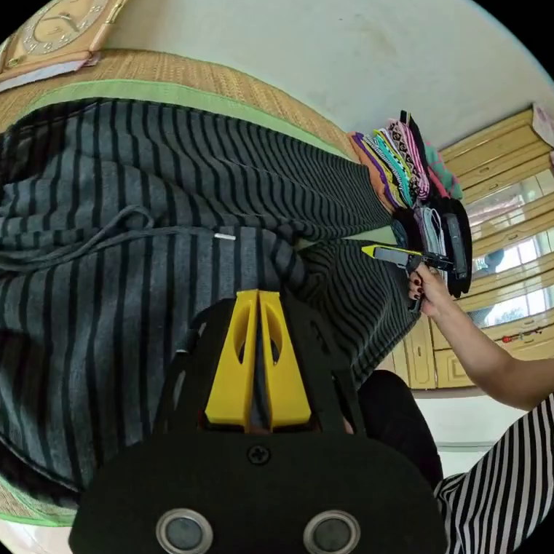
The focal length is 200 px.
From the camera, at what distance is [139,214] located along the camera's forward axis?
160mm

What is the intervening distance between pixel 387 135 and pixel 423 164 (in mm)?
209

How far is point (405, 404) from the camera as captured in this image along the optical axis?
0.976ft

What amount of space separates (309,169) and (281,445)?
48.6cm

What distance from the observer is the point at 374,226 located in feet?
1.806

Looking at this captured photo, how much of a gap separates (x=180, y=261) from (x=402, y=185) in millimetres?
882

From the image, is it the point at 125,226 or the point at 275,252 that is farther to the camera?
the point at 275,252

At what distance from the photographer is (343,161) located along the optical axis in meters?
0.587

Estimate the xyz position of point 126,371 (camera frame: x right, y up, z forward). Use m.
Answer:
(-0.121, -0.074, 0.125)

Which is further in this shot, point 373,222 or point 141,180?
point 373,222

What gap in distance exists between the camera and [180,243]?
181mm

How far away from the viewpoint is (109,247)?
14.1 centimetres

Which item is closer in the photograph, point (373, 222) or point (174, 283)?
point (174, 283)

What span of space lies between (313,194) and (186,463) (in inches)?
15.42

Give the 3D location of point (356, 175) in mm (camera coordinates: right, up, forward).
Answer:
(265, 339, 618)

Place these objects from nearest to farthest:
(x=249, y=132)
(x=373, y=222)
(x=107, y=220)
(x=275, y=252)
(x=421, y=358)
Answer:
(x=107, y=220)
(x=275, y=252)
(x=249, y=132)
(x=373, y=222)
(x=421, y=358)

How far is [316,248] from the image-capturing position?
1.047 feet

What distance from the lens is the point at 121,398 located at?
0.377ft

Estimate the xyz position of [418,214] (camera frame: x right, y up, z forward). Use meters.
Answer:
(0.541, 0.249, 0.665)

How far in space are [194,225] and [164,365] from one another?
0.135 m

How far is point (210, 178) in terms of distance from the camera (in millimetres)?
233

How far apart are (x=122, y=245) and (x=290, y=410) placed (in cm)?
18.1

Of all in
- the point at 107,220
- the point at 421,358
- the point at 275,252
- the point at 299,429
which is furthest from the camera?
the point at 421,358
